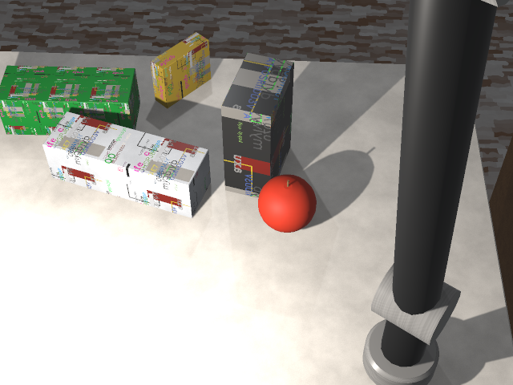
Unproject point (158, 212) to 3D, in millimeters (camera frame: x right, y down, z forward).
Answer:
(-131, 26, 1072)

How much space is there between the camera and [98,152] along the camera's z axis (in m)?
1.049

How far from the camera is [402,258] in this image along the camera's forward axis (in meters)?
0.708

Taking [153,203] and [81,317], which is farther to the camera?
[153,203]

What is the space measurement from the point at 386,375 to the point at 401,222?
288 mm

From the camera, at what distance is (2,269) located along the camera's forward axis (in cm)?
101.4

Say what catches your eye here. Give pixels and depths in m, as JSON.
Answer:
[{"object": "box", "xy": [256, 123], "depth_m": 0.977}]

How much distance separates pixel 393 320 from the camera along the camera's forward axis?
0.819 m

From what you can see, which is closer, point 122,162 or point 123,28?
point 122,162

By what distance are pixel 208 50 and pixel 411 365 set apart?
560 millimetres

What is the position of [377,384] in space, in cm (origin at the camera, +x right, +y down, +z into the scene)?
(13.7, 21.6, 90.5)

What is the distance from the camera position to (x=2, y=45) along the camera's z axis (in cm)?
242.6

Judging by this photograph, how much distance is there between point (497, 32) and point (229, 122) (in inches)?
67.28

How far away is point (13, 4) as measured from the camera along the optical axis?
2.553 meters

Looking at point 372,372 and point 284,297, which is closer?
point 372,372

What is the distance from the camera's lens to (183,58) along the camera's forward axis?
45.63 inches

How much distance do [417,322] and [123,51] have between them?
1791 millimetres

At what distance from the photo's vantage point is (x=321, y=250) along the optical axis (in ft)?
3.384
